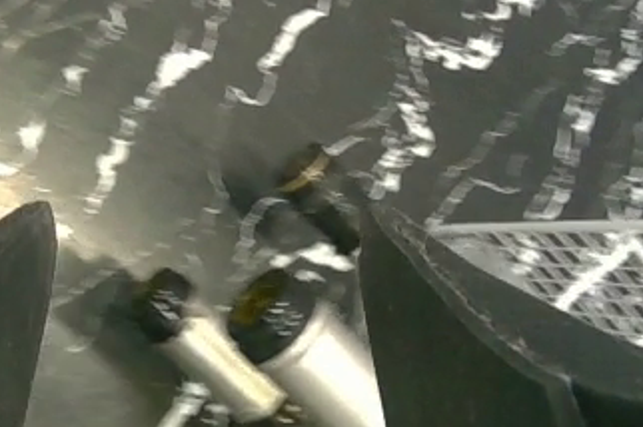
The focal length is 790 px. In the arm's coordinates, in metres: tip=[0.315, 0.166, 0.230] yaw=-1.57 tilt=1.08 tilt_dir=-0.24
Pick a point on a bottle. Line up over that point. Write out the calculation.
Bottle: at (284, 330)
Where the gripper would land: (6, 239)
Offset right in the picture ~ 0.052 m
Offset up in the picture ~ -0.027 m
Picture right, in the arm's axes = (cos(yaw), sin(yaw)) = (cos(-1.57), sin(-1.57)) = (0.001, -1.000)
Picture up, in the arm's axes = (-sin(yaw), cos(yaw)) = (1.000, 0.001)
Move = offset right * picture right + offset up * picture up = 0.052 * (0.001, -1.000) + (-0.027) * (1.000, 0.001) = (-0.027, -0.052) m
New position = tip + move = (0.315, 0.166) + (-0.027, -0.052) = (0.288, 0.114) m
Length of the move = sqrt((-0.027)**2 + (-0.052)**2) = 0.059 m
Lined up to begin with (within 0.02 m)? 0.059 >= 0.02, so no
